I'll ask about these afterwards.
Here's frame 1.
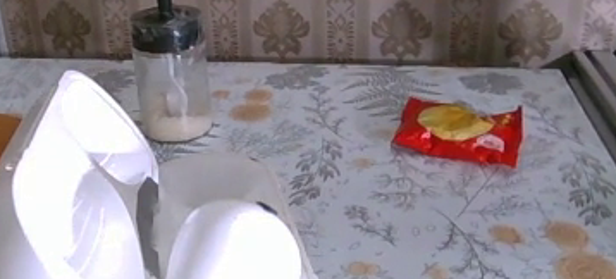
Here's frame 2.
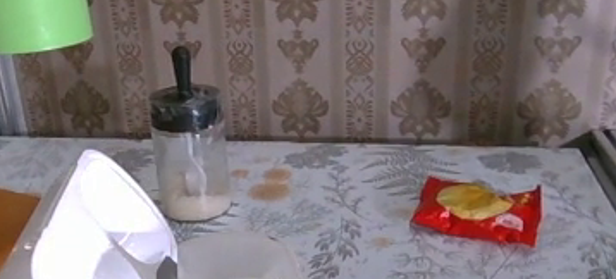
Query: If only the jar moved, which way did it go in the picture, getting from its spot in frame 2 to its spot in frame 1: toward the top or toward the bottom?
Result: toward the top
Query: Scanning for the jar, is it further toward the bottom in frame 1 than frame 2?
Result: no
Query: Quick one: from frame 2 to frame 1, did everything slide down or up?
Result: up
